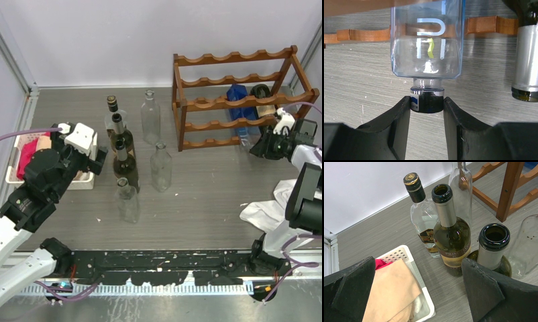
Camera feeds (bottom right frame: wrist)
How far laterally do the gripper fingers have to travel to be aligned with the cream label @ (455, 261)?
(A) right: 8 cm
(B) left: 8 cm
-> (A)
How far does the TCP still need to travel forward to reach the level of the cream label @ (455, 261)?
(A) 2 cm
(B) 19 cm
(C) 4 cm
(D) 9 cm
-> (D)
